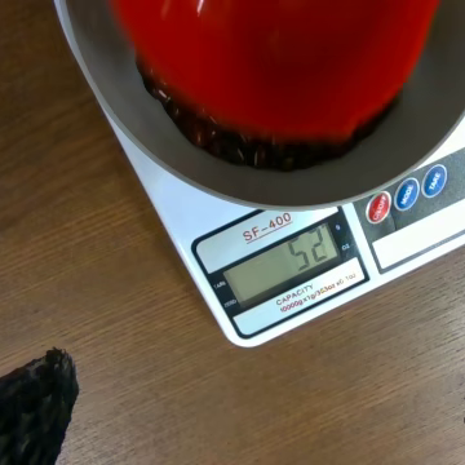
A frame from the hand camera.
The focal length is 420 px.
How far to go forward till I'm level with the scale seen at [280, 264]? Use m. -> 0.096
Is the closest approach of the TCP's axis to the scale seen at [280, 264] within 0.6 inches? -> nope
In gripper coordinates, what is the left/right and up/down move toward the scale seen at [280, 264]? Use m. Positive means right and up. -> [0.001, -0.026]
